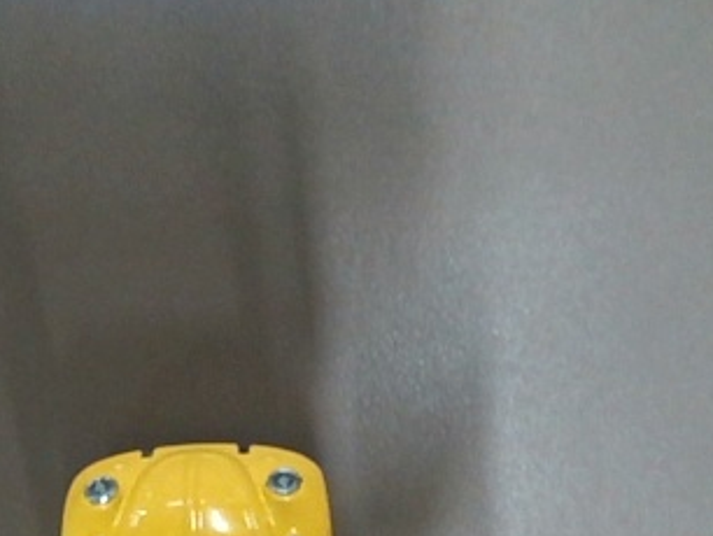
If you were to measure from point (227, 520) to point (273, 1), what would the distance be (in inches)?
3.45

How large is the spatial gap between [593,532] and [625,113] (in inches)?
2.99

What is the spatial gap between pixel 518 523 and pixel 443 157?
0.225 ft

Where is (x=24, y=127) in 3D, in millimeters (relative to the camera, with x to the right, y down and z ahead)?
(-58, -25, 157)

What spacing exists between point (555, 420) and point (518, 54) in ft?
0.21

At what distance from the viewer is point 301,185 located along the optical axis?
16.1cm

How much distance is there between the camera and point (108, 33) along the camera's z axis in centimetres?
15.7

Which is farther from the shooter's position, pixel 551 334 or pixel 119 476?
pixel 551 334

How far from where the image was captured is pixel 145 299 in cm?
16.0

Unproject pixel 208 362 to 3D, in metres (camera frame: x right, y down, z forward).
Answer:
(-0.027, 0.017, 0.161)

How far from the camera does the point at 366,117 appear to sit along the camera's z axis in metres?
0.16

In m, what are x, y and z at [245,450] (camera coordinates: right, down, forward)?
(-0.020, 0.034, 0.162)

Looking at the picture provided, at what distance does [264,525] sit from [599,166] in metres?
0.09

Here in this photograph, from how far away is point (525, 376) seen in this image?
0.17 metres

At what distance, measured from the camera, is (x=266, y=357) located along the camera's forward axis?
162 mm

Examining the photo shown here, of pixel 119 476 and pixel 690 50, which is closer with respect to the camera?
pixel 119 476

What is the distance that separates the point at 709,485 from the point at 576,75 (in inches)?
3.09

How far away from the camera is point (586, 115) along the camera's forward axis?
0.17 m

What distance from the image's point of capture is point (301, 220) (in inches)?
6.36

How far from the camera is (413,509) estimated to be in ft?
0.55
